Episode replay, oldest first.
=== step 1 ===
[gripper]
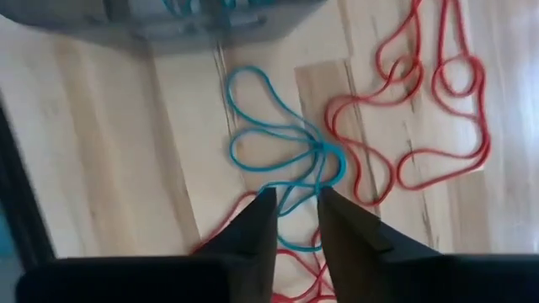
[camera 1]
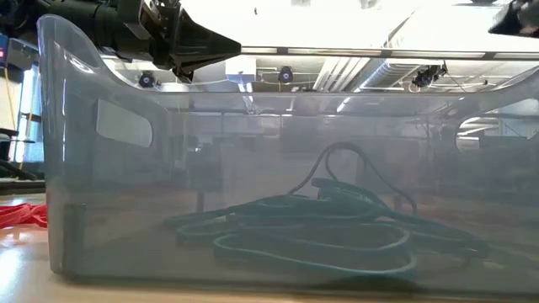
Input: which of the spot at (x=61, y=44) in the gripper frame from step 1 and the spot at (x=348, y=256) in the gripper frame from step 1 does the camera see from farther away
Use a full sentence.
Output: Of the two, the spot at (x=61, y=44) in the gripper frame from step 1 and the spot at (x=348, y=256) in the gripper frame from step 1, the farther is the spot at (x=61, y=44) in the gripper frame from step 1.
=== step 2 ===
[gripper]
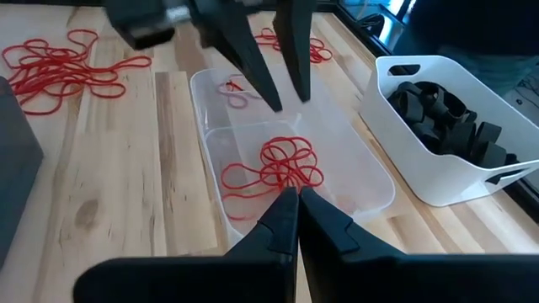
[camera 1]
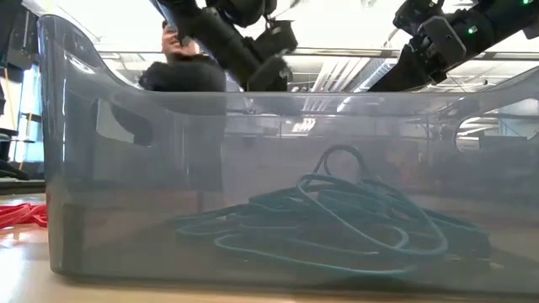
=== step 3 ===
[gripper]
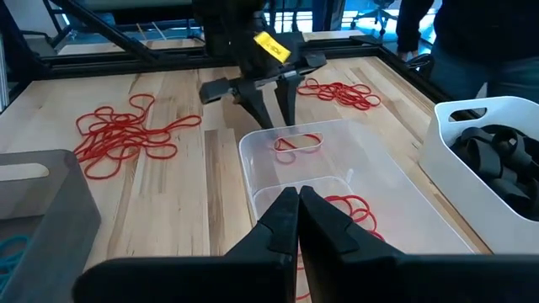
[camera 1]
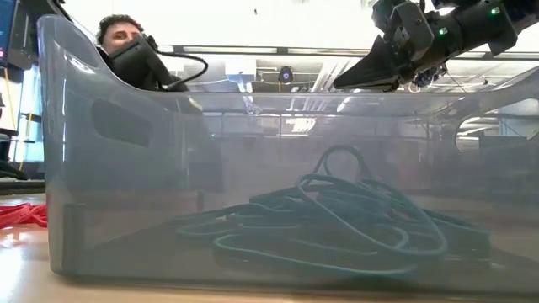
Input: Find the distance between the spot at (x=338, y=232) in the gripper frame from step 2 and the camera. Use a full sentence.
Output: The range from the camera to the spot at (x=338, y=232) in the gripper frame from step 2 is 6.7 cm.
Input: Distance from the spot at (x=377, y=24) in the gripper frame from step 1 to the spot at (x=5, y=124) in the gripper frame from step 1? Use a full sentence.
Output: The straight-line distance between the spot at (x=5, y=124) in the gripper frame from step 1 and the spot at (x=377, y=24) in the gripper frame from step 1 is 24.8 cm.
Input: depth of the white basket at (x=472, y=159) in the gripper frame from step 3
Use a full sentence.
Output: Seen from the camera, the white basket at (x=472, y=159) in the gripper frame from step 3 lies at a depth of 30.6 cm.
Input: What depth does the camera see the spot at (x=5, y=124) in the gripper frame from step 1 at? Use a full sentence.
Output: The estimated depth of the spot at (x=5, y=124) in the gripper frame from step 1 from the camera is 16.8 cm.
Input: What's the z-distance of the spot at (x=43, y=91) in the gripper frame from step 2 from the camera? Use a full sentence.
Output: The spot at (x=43, y=91) in the gripper frame from step 2 is at a depth of 33.9 cm.
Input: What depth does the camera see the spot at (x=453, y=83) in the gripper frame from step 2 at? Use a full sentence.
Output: Seen from the camera, the spot at (x=453, y=83) in the gripper frame from step 2 lies at a depth of 39.0 cm.
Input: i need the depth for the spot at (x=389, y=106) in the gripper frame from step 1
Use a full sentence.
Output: The camera is separated from the spot at (x=389, y=106) in the gripper frame from step 1 by 19.3 cm.
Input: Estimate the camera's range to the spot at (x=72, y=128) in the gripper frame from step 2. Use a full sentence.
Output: From where the picture was taken, the spot at (x=72, y=128) in the gripper frame from step 2 is about 30.9 cm away.
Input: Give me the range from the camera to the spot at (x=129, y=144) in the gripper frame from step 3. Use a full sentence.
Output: The z-distance from the camera to the spot at (x=129, y=144) in the gripper frame from step 3 is 38.0 cm.
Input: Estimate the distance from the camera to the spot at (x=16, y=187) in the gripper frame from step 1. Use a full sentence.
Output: The distance between the lens and the spot at (x=16, y=187) in the gripper frame from step 1 is 17.3 cm.
